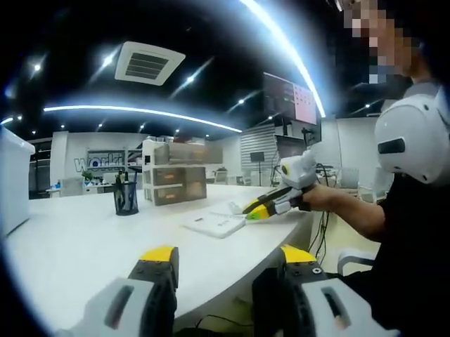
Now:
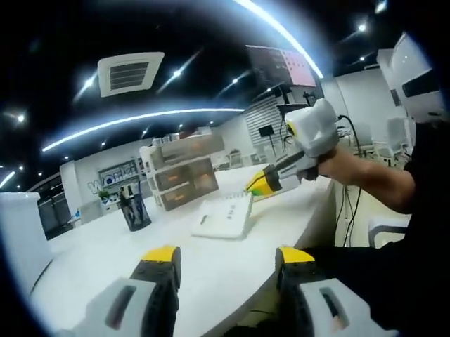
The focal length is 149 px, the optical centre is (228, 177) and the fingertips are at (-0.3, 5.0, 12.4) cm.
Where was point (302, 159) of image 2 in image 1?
[291, 191]
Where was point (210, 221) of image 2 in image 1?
[201, 225]
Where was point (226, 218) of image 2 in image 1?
[216, 226]
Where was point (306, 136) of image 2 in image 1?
[296, 174]
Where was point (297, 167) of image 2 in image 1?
[288, 196]
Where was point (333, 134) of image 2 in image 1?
[313, 174]
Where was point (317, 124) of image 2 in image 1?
[305, 166]
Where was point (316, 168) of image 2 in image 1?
[302, 197]
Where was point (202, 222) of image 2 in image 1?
[192, 224]
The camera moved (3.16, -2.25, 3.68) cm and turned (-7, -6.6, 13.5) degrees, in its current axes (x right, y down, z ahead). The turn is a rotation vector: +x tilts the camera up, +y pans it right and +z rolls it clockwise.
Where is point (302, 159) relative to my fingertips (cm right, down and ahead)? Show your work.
In image 1: (291, 191)
Lens distortion: too large to triangulate
Depth by eye ≈ 21.1 cm
Right of the camera ≈ 11.6 cm
Down from the camera ≈ -2.8 cm
Offset = (right, down, depth) − fingertips = (11.6, -2.8, 21.1) − (-0.3, 5.0, 12.4) = (11.9, -7.8, 8.7) cm
Between the fingers? no
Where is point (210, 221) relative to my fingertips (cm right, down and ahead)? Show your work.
In image 1: (201, 225)
Lens distortion: small
Without the rotation = (201, 225) rotated by (7, 6.6, -13.5) degrees = (228, 208)
Shift in x = 228 − 210 = 18 px
Pixels from centre = 228 − 228 = 0 px
Depth = (focal length × move right − pixels from centre × move ahead) / shift = (149 × 3.16 − 0 × 3.68) / 18 = (470.84 − 0) / 18 = 470.84 / 18 = 26.2 cm
Right of the camera ≈ -3.2 cm
Down from the camera ≈ 8.0 cm
Offset = (right, down, depth) − fingertips = (-3.2, 8.0, 26.2) − (-0.3, 5.0, 12.4) = (-2.9, 3.0, 13.8) cm
Between the fingers? no
